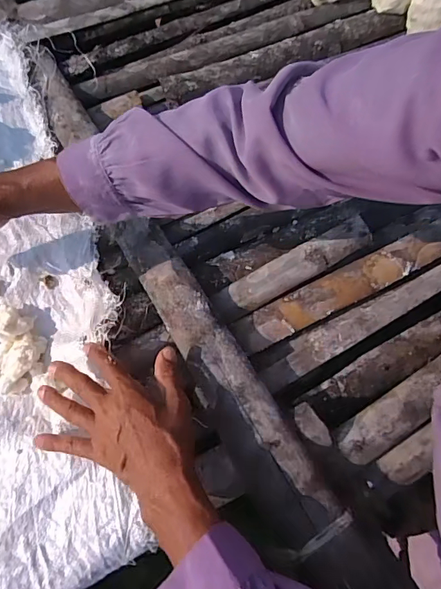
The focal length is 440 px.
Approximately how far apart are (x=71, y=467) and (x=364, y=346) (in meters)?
0.340

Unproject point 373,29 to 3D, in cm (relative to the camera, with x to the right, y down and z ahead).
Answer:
(25.3, -44.0, 70.9)

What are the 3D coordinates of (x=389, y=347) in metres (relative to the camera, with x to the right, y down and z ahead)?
(0.194, 0.060, 0.523)

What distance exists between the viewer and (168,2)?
0.711 m

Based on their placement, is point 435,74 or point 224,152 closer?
point 435,74

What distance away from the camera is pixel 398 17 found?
0.702 metres

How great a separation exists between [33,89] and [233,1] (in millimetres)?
391

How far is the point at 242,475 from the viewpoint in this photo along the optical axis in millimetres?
434

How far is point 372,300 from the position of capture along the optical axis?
1.769 ft

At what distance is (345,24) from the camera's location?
700 mm

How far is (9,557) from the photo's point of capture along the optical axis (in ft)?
1.346

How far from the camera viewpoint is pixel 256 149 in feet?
1.025

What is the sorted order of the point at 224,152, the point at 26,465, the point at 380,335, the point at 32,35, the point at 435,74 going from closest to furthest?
the point at 435,74 < the point at 224,152 < the point at 26,465 < the point at 380,335 < the point at 32,35

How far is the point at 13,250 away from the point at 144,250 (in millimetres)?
185

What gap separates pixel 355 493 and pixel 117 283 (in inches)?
13.81

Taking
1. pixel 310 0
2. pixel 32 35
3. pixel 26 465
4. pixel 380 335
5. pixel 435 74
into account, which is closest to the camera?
pixel 435 74

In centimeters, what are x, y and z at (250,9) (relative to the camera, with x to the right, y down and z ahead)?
(5.3, -50.6, 74.1)

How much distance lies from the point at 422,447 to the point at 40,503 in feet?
1.262

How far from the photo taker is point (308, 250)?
0.537m

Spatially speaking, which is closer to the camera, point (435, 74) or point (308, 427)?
point (435, 74)

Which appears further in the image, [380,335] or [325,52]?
[325,52]

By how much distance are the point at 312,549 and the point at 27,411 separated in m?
0.312

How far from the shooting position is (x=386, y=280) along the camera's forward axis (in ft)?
1.766
